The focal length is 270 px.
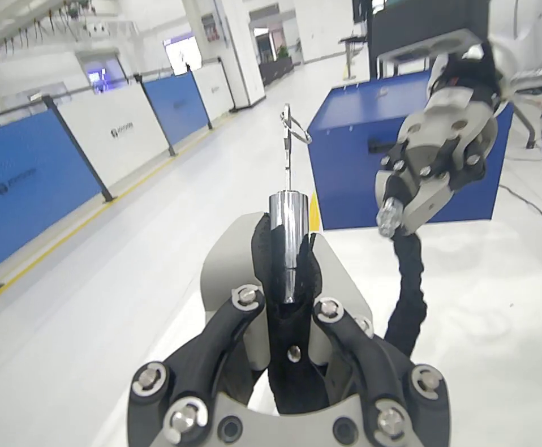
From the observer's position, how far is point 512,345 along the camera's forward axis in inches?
12.17

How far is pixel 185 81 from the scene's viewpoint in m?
4.775

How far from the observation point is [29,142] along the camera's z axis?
8.334 feet

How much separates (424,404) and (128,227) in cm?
277.0

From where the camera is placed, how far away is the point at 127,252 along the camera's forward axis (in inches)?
82.70

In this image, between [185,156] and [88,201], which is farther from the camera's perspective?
[185,156]

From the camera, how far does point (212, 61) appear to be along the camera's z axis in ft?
18.591

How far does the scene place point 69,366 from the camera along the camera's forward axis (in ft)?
4.182

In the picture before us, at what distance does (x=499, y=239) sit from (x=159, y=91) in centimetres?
471.7

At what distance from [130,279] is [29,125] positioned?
1.978 metres

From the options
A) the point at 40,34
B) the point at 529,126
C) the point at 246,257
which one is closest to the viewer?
the point at 246,257

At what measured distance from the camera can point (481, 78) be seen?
0.216 m

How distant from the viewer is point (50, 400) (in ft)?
3.707

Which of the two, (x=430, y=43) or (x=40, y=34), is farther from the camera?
(x=40, y=34)

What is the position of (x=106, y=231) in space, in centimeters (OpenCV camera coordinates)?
(-152.1, 7.1, 256.8)

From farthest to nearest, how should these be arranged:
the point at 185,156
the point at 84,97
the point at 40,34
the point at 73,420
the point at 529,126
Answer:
the point at 40,34, the point at 185,156, the point at 84,97, the point at 529,126, the point at 73,420

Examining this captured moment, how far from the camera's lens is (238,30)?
5513 millimetres

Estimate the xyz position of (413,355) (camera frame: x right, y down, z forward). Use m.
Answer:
(0.192, 0.177, 0.339)

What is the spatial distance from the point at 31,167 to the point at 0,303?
125.7 centimetres

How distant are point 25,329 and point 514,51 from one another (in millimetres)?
2365

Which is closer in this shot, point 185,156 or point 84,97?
point 84,97

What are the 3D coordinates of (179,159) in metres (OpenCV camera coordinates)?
(-1.342, -0.934, 4.131)

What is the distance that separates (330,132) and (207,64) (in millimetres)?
5894
